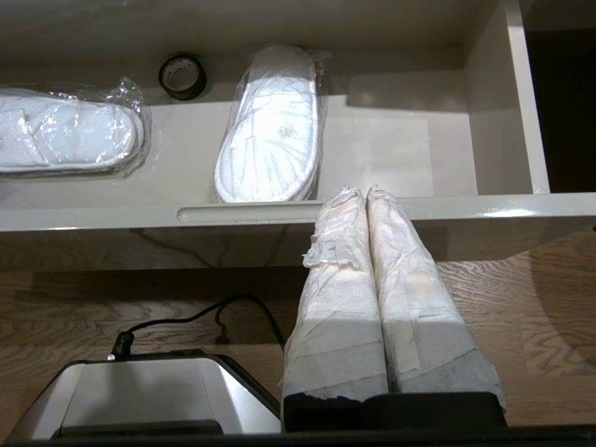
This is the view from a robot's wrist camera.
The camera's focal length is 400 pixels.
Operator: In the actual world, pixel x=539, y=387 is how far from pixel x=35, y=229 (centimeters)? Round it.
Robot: around 88 cm
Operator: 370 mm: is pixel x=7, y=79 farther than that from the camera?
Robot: yes
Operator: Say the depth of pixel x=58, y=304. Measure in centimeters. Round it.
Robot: around 95 cm
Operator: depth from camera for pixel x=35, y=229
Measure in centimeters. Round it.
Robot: around 33 cm
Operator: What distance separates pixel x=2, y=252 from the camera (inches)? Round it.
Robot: around 16 in
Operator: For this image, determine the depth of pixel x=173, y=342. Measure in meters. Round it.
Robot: around 0.89 m
